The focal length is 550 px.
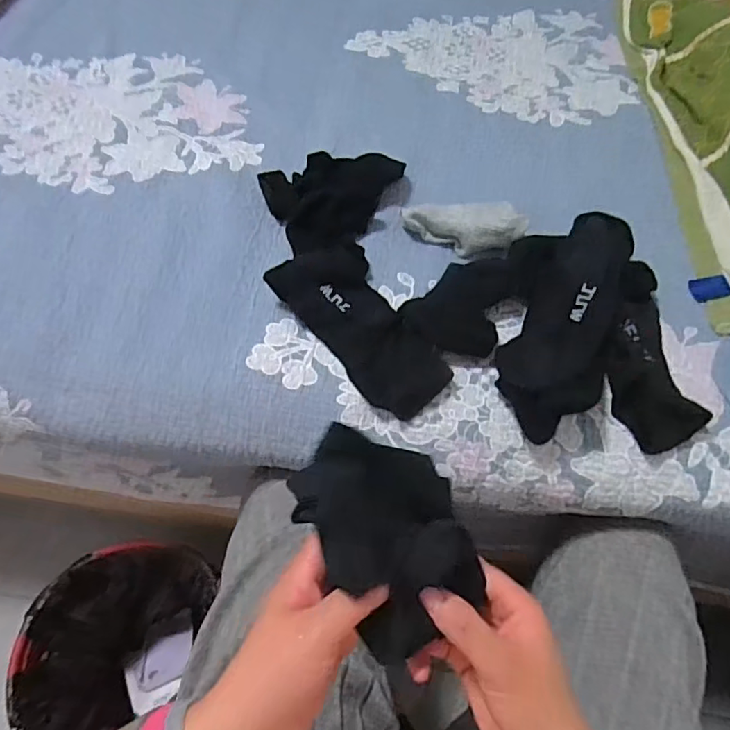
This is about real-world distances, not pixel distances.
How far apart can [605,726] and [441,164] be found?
0.582 meters

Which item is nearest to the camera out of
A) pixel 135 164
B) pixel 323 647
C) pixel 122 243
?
pixel 323 647

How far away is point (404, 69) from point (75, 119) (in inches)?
17.11

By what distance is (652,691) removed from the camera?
43.6 cm

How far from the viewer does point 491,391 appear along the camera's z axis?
0.493 m

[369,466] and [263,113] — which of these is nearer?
[369,466]

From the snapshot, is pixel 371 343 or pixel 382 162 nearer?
pixel 371 343

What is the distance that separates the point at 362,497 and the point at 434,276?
0.324 meters

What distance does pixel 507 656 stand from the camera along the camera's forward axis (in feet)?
0.942

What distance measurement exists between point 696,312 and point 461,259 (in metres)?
0.233

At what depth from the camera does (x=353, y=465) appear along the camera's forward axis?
29.3 cm

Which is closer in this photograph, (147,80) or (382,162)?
(382,162)

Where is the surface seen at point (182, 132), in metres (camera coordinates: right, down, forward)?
(-0.226, -0.289, 0.687)

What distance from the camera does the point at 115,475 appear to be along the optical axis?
63.2 centimetres

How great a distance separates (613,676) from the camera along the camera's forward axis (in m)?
0.440

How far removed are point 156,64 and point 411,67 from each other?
0.351m

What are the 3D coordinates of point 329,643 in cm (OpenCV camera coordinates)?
(-1.8, 14.3, 28.4)

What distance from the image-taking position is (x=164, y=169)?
65.1cm

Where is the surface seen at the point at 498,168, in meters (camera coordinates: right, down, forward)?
(0.161, -0.236, 0.666)

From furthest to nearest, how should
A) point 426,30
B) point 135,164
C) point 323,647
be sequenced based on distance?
point 426,30 → point 135,164 → point 323,647

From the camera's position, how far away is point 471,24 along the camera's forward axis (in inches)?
32.74

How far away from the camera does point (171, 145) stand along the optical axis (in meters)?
0.673

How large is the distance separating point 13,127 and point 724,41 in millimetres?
900
